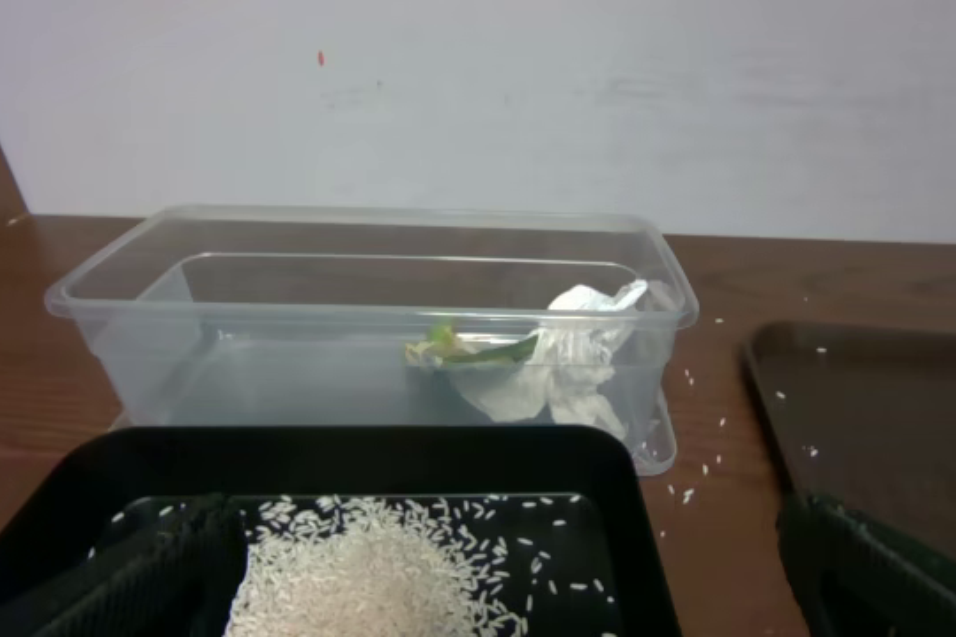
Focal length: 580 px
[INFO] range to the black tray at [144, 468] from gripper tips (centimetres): 27.3
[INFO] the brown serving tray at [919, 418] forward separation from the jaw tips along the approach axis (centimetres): 23.0
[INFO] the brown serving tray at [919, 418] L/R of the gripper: right
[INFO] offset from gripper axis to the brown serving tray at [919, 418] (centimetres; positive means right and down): 26.3, 14.6
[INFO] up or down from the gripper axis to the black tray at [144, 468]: down
